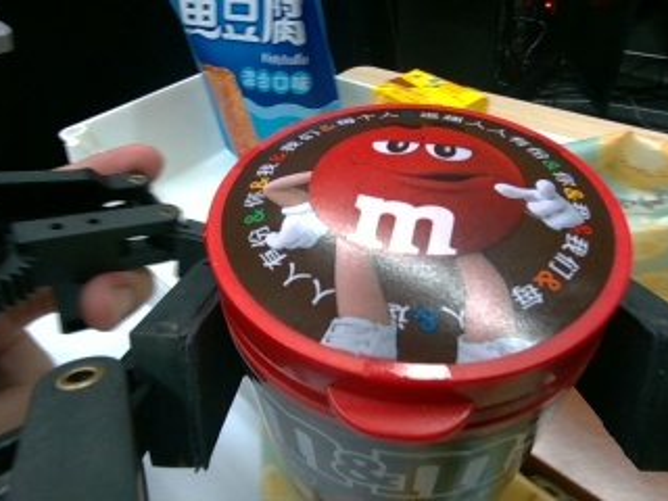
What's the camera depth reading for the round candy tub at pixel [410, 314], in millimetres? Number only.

59

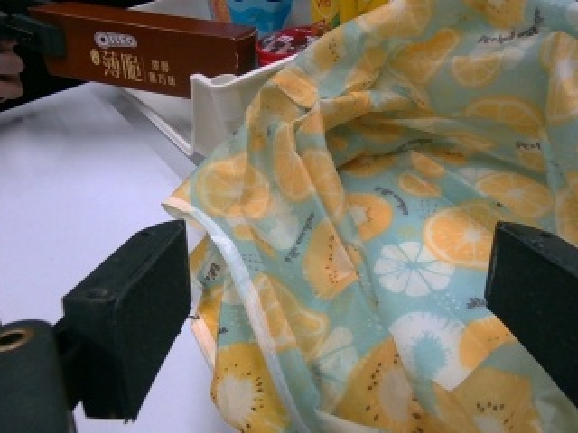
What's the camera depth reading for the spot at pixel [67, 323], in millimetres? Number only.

67

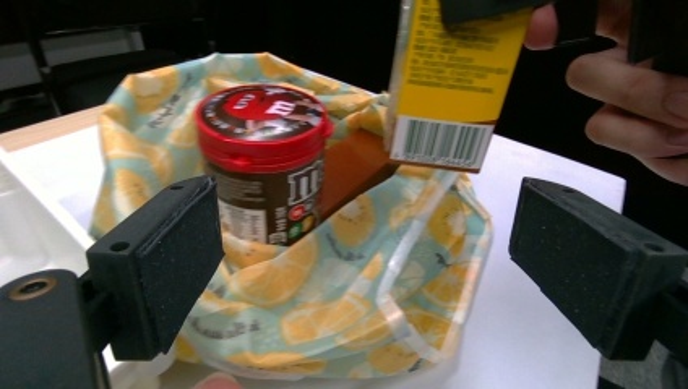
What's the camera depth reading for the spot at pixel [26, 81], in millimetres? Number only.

1315

